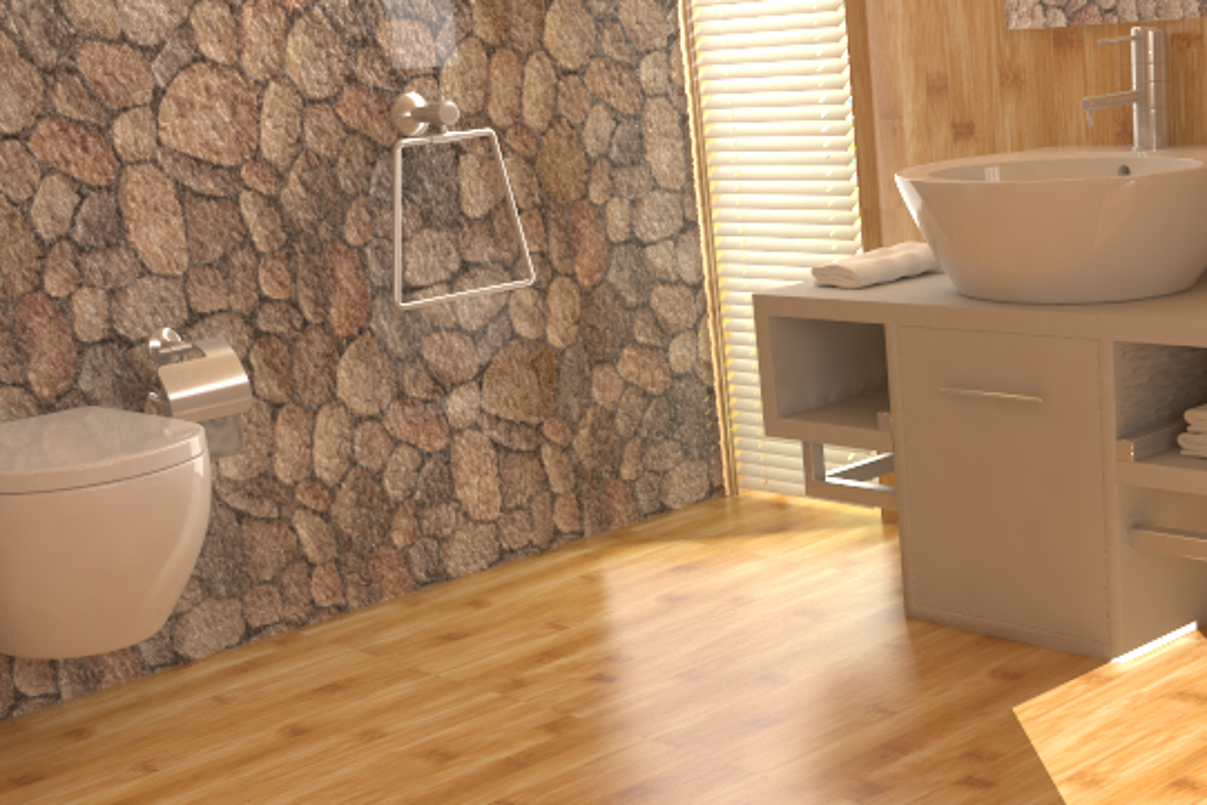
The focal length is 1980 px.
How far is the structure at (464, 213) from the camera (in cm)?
378.6
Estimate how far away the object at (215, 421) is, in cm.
347.8
